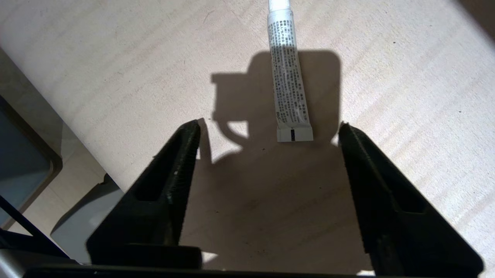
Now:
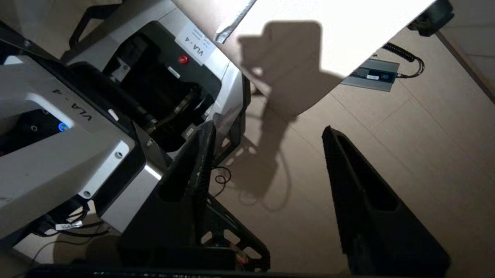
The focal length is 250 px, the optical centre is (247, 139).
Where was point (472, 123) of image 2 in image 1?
out of view
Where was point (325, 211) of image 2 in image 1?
out of view
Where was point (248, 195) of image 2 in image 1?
out of view
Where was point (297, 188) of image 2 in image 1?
out of view
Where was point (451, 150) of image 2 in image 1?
out of view
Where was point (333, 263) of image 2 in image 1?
out of view
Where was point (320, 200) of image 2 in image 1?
out of view
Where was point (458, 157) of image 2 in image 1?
out of view
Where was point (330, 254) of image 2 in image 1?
out of view
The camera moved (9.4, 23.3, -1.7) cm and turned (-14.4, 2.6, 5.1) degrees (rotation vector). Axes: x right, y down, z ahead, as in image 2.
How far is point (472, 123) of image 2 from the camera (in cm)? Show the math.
Match in image 1: out of view, so can't triangulate
Depth ≈ 80.9 cm
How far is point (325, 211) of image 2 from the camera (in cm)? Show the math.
Match in image 1: out of view, so can't triangulate
Depth ≈ 102.6 cm
